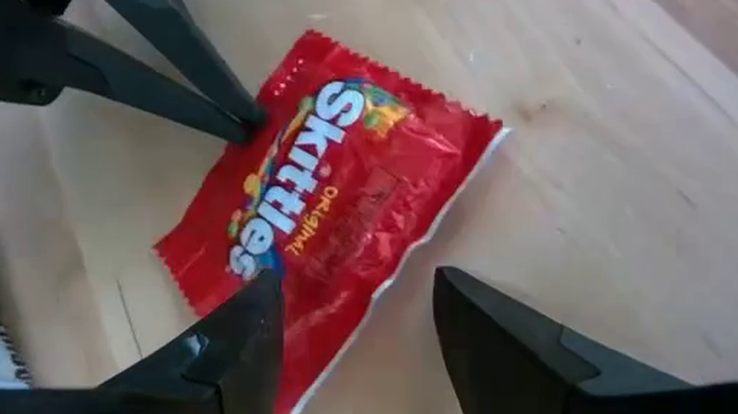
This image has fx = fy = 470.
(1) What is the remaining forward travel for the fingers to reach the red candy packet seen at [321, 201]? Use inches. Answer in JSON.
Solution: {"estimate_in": 0.8}
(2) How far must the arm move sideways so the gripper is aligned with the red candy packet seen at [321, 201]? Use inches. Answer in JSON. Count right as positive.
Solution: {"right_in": -0.5}
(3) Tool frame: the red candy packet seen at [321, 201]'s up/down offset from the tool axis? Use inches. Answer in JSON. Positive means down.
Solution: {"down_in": -0.6}
